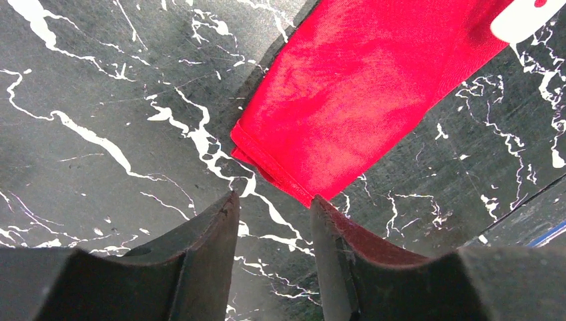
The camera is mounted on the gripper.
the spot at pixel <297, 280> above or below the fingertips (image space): Below.
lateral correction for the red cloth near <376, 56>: Right.
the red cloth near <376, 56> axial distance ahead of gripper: 2.2 inches.
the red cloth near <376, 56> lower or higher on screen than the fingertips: Higher.
